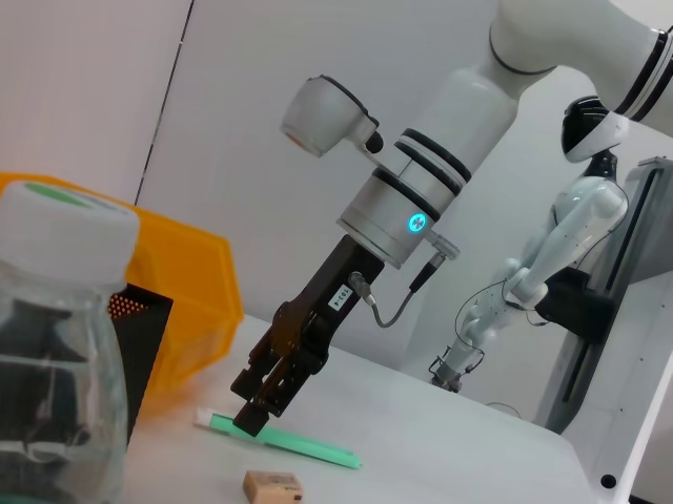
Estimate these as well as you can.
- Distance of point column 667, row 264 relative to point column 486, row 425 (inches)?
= 57.8
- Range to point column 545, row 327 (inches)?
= 101.3
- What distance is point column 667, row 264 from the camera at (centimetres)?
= 188.5
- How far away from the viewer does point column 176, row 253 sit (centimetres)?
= 55.3
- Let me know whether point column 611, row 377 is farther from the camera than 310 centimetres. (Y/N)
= N
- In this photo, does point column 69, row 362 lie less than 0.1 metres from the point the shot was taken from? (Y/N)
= N
